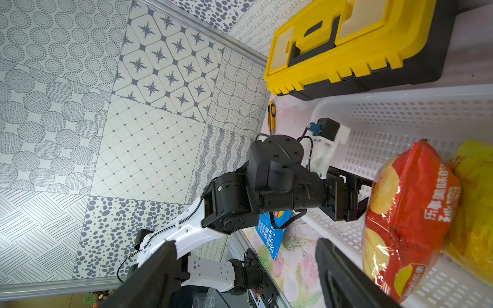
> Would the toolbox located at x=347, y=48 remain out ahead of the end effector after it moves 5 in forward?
yes
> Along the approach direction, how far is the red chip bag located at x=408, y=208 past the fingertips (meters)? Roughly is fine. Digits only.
0.07
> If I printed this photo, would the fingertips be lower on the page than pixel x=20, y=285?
no
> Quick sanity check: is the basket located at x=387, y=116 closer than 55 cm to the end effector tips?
yes
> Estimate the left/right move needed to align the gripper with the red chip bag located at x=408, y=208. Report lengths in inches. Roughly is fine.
right 6
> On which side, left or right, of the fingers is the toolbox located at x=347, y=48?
right
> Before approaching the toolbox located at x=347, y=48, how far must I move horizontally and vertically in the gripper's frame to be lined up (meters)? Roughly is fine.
right 0.17 / up 0.10
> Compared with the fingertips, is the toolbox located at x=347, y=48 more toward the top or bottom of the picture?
top
